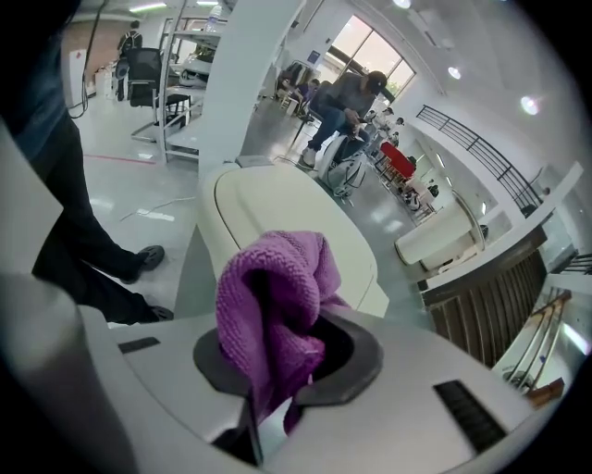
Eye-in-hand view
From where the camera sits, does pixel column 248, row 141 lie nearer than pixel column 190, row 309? No
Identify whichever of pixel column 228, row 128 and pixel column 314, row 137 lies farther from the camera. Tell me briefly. Pixel column 314, row 137, by depth.
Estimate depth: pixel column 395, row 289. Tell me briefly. 35.4 inches, roughly.
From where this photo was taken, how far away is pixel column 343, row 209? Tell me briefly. Close to 45.2 inches.
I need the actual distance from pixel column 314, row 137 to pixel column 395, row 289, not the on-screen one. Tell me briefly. approx 59.4 inches
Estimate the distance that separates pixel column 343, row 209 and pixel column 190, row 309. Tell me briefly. roughly 46.3 inches
